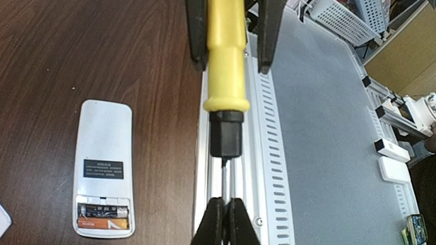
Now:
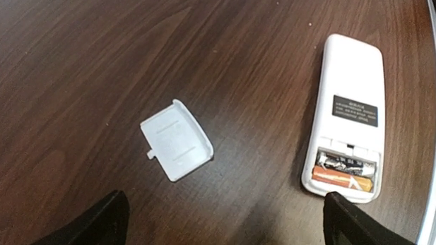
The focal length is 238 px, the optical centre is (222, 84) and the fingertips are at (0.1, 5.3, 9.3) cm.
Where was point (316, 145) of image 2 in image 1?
[76, 202]
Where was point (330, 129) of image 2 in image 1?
[84, 188]
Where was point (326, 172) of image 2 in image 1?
[88, 221]
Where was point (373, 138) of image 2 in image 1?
[121, 188]
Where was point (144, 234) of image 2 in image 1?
out of view
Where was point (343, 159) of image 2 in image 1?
[100, 208]
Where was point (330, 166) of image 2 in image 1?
[91, 215]
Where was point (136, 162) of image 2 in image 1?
out of view
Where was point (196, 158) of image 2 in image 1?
[1, 226]
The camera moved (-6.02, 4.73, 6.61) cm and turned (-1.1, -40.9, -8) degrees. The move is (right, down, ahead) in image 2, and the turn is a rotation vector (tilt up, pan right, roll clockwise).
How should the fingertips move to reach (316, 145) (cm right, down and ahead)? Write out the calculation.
Same point in image 1: (76, 202)
Lens distortion: too large to triangulate
Depth ≈ 13.9 cm
Right of the camera ≈ 5.9 cm
Down from the camera ≈ 3.8 cm
Offset = (right, down, depth) - fingertips = (5.9, 3.8, 13.9) - (0.1, 5.3, 9.3) = (5.8, -1.5, 4.6) cm
Between the fingers? no
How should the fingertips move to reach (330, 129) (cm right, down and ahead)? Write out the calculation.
Same point in image 1: (84, 188)
Lens distortion: too large to triangulate
Depth ≈ 14.1 cm
Right of the camera ≈ 7.0 cm
Down from the camera ≈ 2.9 cm
Offset = (right, down, depth) - fingertips = (7.0, 2.9, 14.1) - (0.1, 5.3, 9.3) = (6.9, -2.4, 4.8) cm
Between the fingers? no
